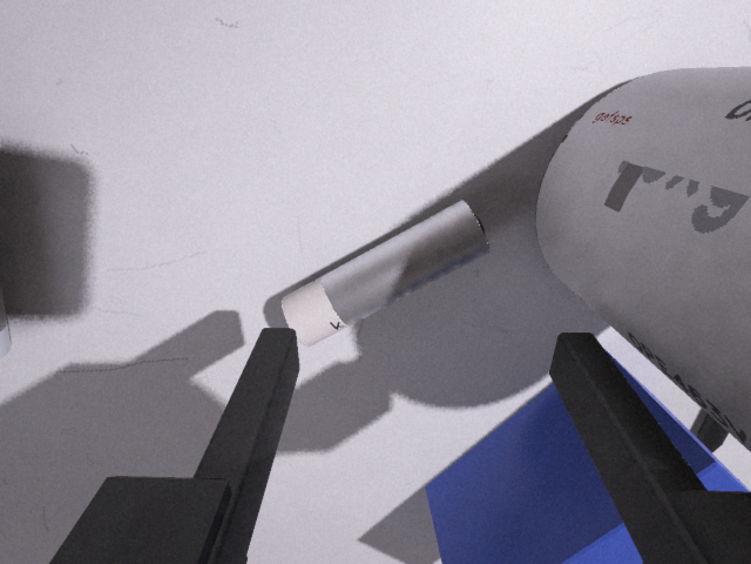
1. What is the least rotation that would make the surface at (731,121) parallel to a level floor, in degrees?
About 90°.
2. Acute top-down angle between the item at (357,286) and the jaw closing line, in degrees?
About 29°.
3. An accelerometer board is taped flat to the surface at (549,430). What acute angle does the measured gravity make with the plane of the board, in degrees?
About 0°.
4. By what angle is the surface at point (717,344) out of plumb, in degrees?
About 0°.
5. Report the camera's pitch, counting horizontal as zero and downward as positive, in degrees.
About 64°.
